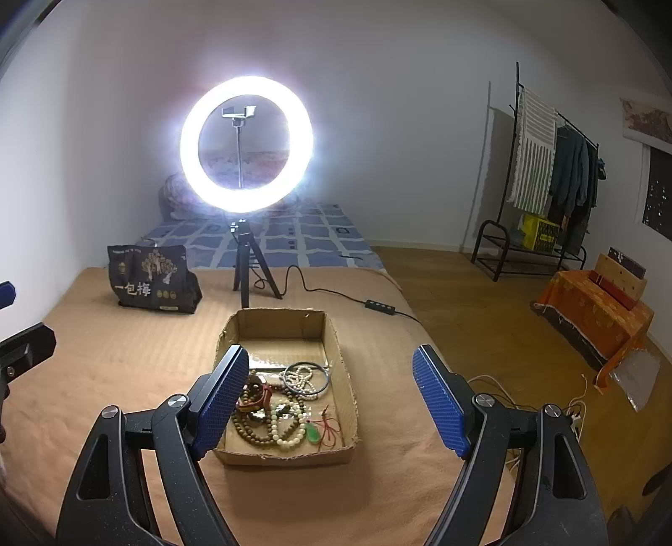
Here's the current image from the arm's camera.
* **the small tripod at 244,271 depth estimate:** 50.0 cm.
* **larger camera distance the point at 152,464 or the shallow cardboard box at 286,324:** The shallow cardboard box at 286,324.
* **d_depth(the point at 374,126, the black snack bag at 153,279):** 102.3 cm.
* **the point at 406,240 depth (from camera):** 193.9 cm.
